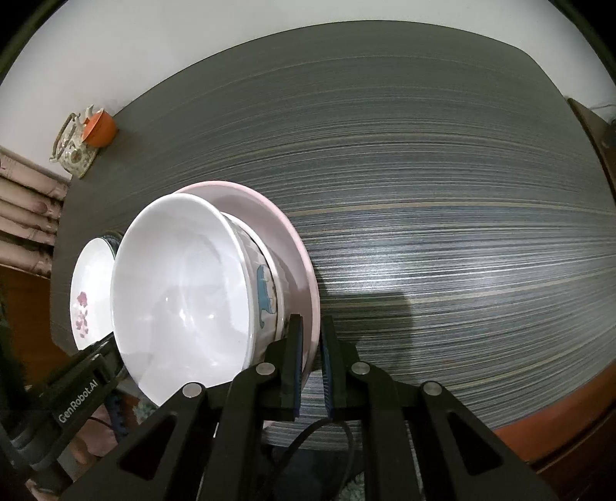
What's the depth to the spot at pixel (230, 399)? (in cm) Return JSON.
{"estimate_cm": 6.0}
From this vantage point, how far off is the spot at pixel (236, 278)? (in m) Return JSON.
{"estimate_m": 0.136}
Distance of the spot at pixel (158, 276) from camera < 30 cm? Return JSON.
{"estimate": true}
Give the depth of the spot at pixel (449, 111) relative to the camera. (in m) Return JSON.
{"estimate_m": 0.175}
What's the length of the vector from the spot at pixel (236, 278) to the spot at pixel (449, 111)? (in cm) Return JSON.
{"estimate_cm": 24.9}
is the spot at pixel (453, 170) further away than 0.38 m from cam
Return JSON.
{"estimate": false}
